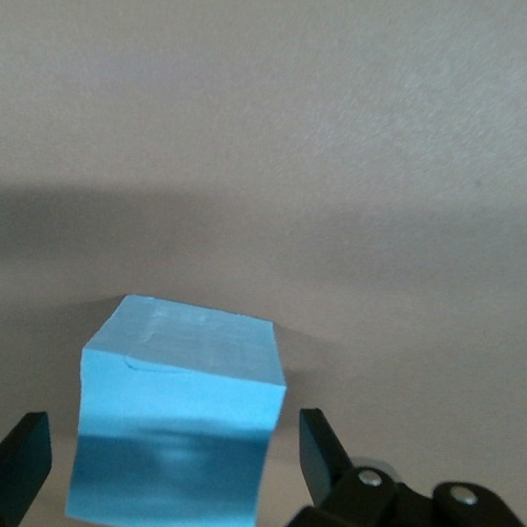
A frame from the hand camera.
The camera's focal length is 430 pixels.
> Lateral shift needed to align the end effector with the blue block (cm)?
Right by 0.5 centimetres
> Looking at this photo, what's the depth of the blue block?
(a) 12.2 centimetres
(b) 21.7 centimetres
(a) 12.2 centimetres
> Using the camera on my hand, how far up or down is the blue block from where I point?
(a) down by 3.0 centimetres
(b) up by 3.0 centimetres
(b) up by 3.0 centimetres
